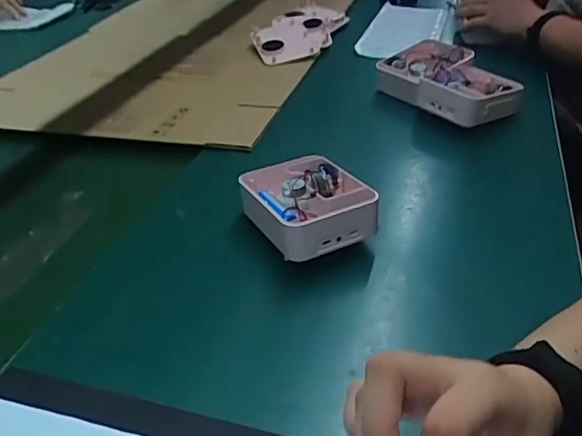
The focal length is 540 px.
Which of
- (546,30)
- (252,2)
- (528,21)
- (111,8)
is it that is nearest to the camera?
(546,30)

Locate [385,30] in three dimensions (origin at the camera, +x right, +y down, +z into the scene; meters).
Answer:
(0.179, -0.355, 1.003)

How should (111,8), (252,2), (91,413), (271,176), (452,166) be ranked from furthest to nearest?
(111,8), (252,2), (452,166), (271,176), (91,413)

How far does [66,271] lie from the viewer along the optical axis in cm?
51.4

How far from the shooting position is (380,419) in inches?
8.26

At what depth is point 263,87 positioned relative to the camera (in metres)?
0.916

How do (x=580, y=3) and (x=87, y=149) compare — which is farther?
(x=580, y=3)

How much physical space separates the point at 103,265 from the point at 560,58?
0.758m

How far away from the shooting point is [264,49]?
2.933 ft

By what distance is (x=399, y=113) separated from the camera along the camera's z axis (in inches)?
29.41

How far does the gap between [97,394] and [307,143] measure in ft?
1.402

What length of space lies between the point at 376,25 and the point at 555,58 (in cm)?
34.5

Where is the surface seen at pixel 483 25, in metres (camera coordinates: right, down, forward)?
(0.318, -0.318, 0.863)

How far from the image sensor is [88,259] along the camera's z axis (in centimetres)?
52.0

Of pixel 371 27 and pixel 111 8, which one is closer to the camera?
pixel 371 27

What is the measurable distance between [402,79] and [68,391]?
0.575 m

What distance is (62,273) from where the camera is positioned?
51.3 centimetres

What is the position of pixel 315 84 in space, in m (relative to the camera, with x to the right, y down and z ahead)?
(0.039, -0.205, 0.822)

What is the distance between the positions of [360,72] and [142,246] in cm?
48.8

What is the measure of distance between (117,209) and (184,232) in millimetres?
167

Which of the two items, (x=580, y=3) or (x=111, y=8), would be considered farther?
(x=111, y=8)

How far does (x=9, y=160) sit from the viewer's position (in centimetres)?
79.1

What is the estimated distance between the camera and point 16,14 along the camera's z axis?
129.6 cm
